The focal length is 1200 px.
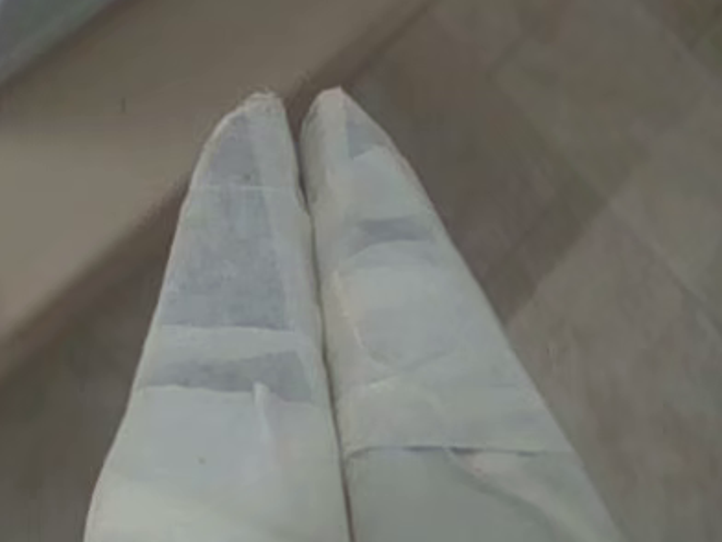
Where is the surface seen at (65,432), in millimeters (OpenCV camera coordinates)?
(-304, 164, 1197)

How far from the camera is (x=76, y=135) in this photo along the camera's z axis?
302 mm

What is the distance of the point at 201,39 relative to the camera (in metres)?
0.33

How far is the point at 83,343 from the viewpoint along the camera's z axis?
4.024 ft

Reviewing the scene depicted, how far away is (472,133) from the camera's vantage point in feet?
5.06

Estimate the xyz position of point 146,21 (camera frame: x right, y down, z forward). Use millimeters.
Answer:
(-60, -69, 322)

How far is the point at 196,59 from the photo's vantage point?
12.86 inches

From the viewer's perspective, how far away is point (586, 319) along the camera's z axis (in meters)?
1.54

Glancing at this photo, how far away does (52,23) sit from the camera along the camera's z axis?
278 mm

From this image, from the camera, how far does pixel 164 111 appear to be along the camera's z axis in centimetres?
31.7

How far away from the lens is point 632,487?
150.3cm
